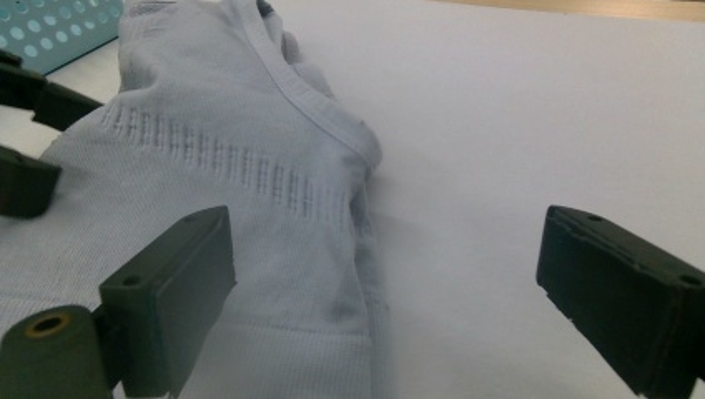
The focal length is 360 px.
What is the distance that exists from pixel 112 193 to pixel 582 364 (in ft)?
0.636

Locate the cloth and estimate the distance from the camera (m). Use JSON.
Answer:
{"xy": [250, 206], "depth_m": 0.157}

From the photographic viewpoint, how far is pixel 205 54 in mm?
185

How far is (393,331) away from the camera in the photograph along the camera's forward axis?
0.144 metres

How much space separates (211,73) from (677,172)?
242mm

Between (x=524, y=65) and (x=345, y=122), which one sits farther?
(x=524, y=65)

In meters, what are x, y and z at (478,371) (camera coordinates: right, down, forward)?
(0.046, 0.063, 0.131)

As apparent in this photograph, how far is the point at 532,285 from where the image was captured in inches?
5.96

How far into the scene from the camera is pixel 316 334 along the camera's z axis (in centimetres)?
12.8

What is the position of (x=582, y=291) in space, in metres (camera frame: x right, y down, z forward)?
(0.049, 0.020, 0.076)

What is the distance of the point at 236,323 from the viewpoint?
0.129m

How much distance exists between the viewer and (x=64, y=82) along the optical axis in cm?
32.3

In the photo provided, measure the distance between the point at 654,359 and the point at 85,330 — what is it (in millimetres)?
92

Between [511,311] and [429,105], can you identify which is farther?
[429,105]

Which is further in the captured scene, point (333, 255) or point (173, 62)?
point (173, 62)

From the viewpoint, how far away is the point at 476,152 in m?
0.209

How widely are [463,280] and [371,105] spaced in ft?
0.462

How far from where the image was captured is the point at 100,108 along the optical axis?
163mm
